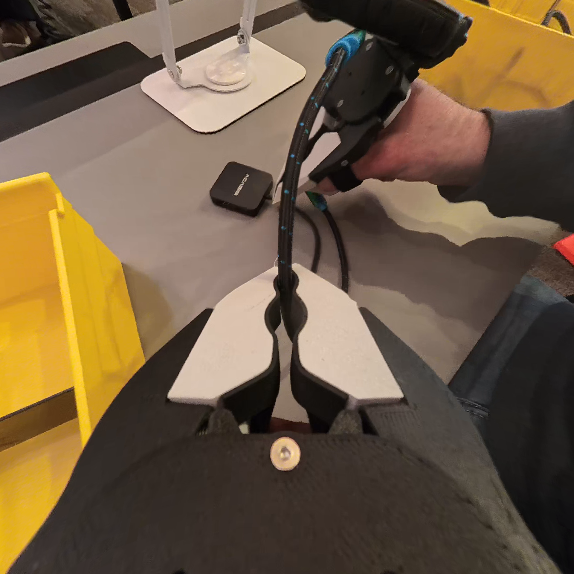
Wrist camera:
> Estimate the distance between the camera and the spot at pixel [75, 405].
About 0.167 m
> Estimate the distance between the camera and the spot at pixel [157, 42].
About 0.419 m
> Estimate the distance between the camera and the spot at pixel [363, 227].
About 0.283 m
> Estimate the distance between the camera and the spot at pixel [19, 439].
About 0.179 m
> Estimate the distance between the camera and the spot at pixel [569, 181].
About 0.186 m
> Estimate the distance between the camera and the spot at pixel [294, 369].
About 0.072 m
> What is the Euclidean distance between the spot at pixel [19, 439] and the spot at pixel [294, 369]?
About 0.243 m
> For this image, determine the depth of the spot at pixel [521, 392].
About 0.225 m
